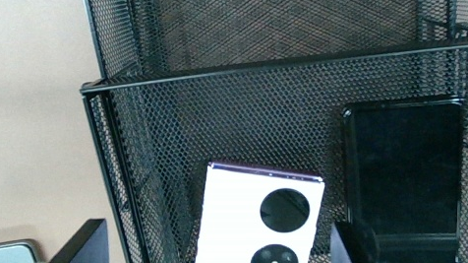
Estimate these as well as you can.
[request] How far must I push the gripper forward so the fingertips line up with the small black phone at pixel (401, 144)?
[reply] 74 mm
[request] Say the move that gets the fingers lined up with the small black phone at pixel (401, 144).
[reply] right: 107 mm and up: 19 mm
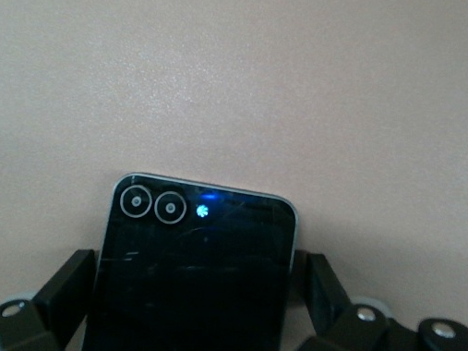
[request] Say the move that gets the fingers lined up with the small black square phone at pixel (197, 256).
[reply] left: 1 mm and up: 16 mm
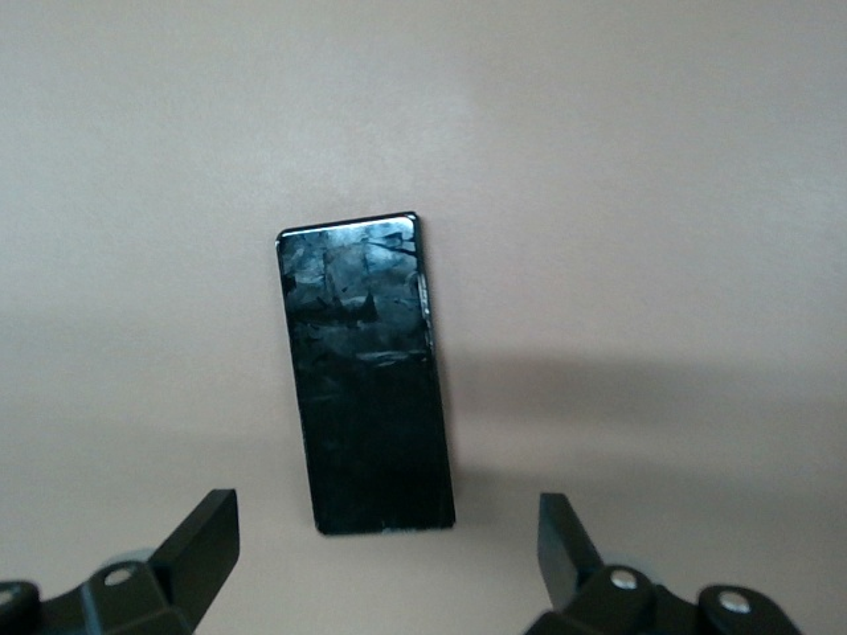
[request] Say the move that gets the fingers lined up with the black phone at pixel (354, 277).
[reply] left: 24 mm and up: 70 mm
